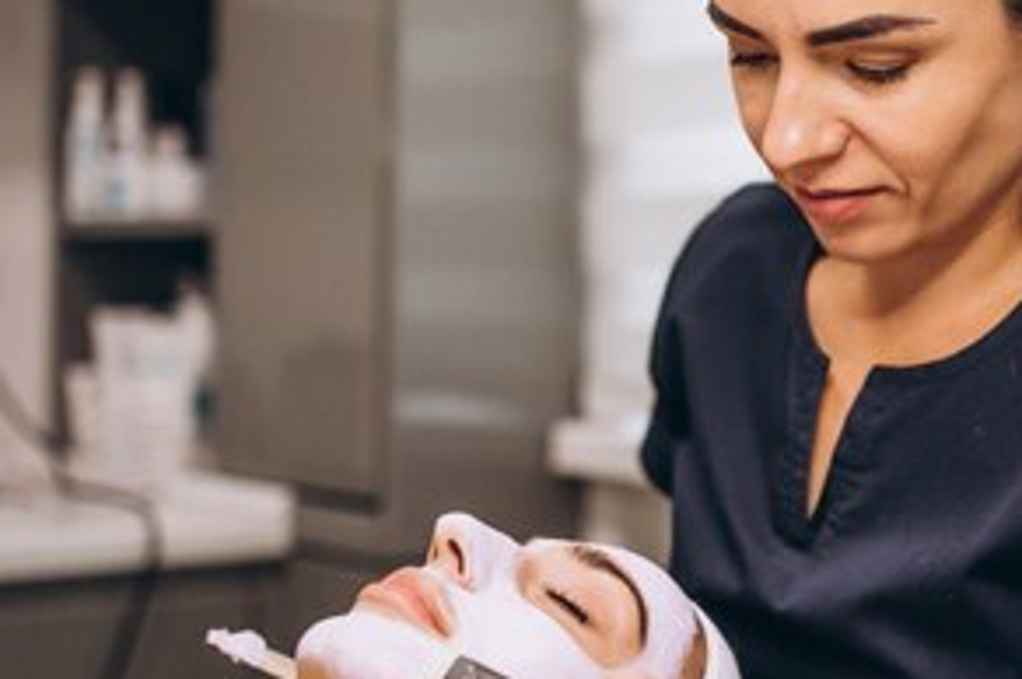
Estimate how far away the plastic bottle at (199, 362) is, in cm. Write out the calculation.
Edges: (187, 281), (202, 465)
Actual size ≈ 27.8 cm
Size in the image = √((202 - 187)² + (465 - 281)²) = 185 px
Focal length ≈ 1690 px
Depth = focal length × actual size / size in the image = 1690 × 27.8 / 185 = 254.0 cm
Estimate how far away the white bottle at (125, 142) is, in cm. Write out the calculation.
Edges: (125, 67), (125, 218)
Actual size ≈ 23.6 cm
Size in the image = 218 - 67 = 151 px
Depth = focal length × actual size / size in the image = 1690 × 23.6 / 151 = 264.1 cm
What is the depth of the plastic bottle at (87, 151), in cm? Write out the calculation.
Edges: (85, 65), (85, 218)
Actual size ≈ 24.1 cm
Size in the image = 218 - 65 = 153 px
Depth = focal length × actual size / size in the image = 1690 × 24.1 / 153 = 266.2 cm
